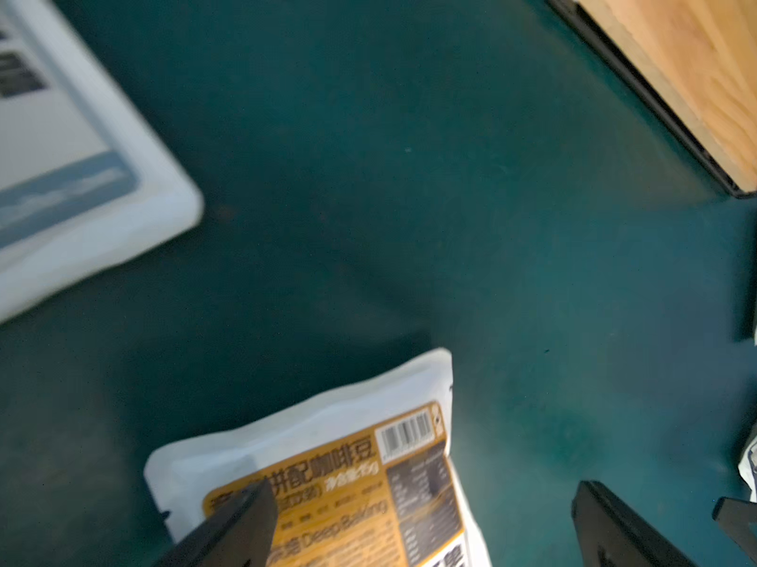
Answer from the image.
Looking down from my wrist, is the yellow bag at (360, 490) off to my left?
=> yes
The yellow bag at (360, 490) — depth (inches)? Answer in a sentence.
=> The camera's distance to the yellow bag at (360, 490) comes out to 4 in.
